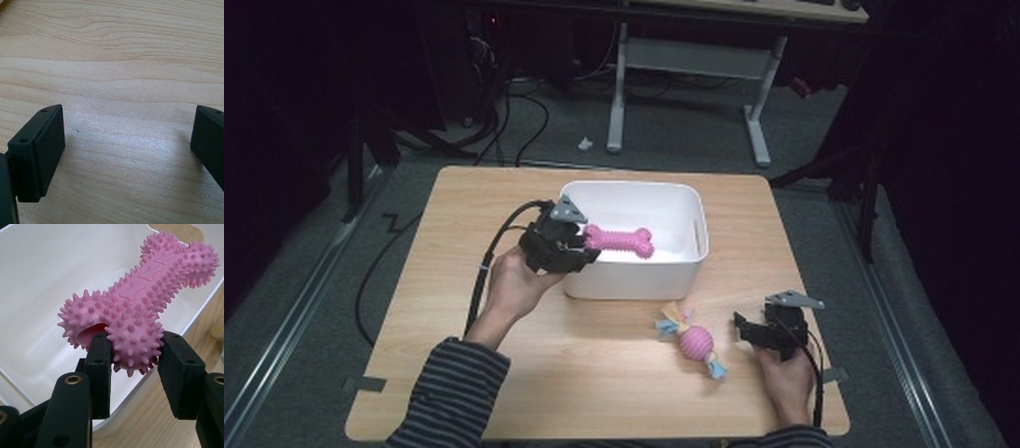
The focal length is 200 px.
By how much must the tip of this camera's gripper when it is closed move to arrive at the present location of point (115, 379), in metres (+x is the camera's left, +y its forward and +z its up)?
(0.007, 0.151, -0.049)

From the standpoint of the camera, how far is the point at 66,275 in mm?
278

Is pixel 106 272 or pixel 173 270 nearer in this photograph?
pixel 173 270

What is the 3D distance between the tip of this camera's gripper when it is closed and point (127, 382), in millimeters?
157

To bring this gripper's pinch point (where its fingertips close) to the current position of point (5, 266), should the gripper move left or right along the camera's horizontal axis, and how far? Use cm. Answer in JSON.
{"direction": "left", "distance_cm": 12.0}

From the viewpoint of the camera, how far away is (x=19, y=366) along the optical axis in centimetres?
26.2

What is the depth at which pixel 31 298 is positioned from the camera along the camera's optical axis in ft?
0.825

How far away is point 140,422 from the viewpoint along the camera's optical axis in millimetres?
239

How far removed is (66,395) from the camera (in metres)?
0.062

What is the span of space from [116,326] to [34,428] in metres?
0.050

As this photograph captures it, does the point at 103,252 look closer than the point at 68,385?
No

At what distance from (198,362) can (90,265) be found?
262mm

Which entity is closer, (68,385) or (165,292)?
(68,385)

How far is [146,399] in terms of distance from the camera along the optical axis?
25.1 centimetres

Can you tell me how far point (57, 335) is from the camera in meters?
0.293

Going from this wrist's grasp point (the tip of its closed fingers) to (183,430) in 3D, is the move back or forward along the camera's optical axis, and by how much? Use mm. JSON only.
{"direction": "forward", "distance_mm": 119}

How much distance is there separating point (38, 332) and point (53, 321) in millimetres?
27

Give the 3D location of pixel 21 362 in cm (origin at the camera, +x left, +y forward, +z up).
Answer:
(11.9, 26.6, -3.5)

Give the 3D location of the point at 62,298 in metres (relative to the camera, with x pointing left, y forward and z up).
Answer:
(0.071, 0.294, 0.055)

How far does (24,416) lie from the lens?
0.064 meters

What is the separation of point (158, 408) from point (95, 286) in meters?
0.205

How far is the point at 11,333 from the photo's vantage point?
9.83 inches

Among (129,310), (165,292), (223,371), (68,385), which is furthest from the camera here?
(223,371)

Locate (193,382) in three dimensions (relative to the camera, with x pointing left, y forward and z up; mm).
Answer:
(-30, 73, -17)

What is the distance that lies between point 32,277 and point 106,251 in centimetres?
12.3

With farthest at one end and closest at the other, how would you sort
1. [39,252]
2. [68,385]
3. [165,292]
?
[39,252] → [165,292] → [68,385]

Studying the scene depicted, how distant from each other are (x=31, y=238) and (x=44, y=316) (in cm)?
10.3
